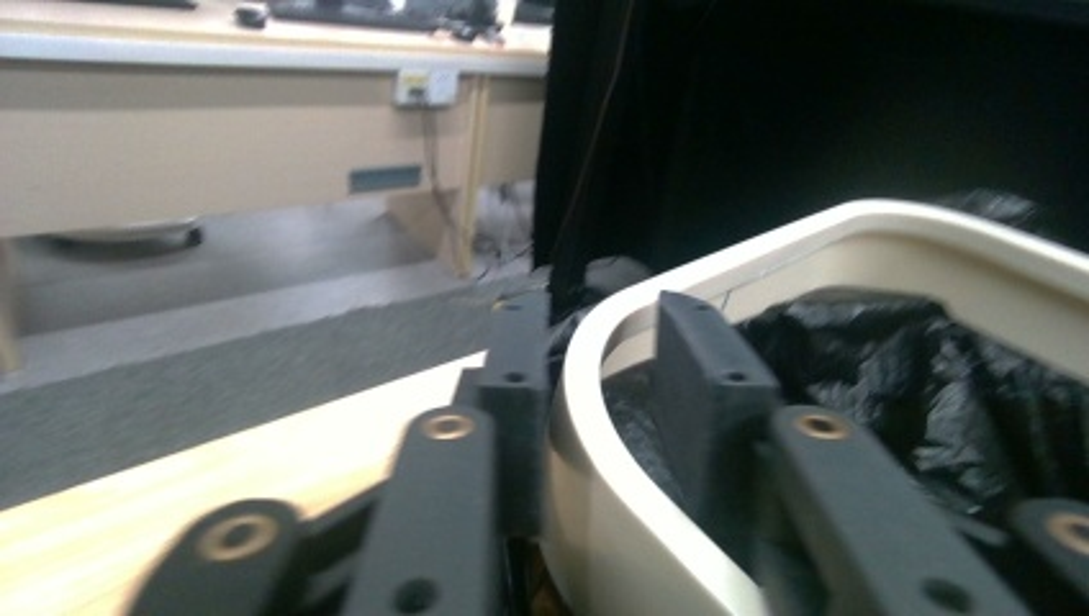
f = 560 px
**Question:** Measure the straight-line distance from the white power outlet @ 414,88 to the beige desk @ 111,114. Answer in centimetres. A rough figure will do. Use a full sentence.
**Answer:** From the white power outlet @ 414,88 to the beige desk @ 111,114 it is 67 cm.

